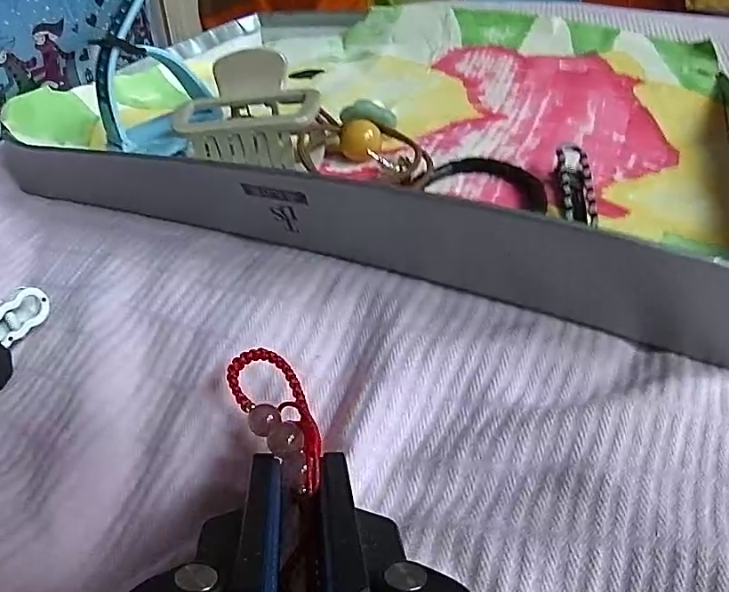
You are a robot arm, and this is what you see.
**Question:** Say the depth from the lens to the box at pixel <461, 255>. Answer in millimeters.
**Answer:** 150

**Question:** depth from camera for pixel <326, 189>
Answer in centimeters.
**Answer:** 15.4

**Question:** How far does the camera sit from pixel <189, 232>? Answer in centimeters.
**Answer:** 19.5

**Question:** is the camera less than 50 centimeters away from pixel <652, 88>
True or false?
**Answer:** True.

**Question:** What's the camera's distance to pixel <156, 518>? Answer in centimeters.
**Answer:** 11.7

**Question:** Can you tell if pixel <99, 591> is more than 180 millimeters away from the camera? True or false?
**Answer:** False.

